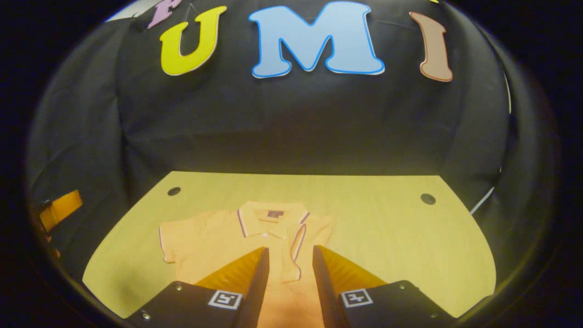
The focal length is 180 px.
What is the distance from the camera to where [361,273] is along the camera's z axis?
0.09 meters

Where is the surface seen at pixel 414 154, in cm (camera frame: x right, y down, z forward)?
(42.7, -4.4, 50.6)

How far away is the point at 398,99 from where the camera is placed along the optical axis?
0.42m

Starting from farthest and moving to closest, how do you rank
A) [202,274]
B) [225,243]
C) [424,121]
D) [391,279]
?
[424,121] → [225,243] → [202,274] → [391,279]

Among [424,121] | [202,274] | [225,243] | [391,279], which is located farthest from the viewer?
[424,121]

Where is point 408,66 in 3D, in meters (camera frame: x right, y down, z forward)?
(0.338, -0.328, 0.351)

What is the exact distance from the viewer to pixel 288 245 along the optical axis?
1.093ft

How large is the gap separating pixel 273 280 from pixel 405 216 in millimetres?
372

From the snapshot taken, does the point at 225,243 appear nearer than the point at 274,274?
No

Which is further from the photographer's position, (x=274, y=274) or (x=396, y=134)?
(x=396, y=134)

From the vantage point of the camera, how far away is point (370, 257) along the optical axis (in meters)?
0.29

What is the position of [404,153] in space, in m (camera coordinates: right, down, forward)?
(0.384, -0.045, 0.513)

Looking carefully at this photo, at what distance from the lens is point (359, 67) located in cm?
38.5

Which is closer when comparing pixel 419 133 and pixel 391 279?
pixel 391 279

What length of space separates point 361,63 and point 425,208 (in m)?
0.50

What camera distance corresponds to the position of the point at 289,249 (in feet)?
1.05

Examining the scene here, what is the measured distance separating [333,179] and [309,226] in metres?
0.24

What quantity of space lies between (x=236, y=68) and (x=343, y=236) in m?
0.58

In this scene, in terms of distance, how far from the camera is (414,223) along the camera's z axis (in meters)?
0.35

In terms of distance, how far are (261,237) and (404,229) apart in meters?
0.35

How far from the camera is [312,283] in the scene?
9.58 inches

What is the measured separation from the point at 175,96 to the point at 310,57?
1.579 feet

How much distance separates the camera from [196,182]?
0.59 meters
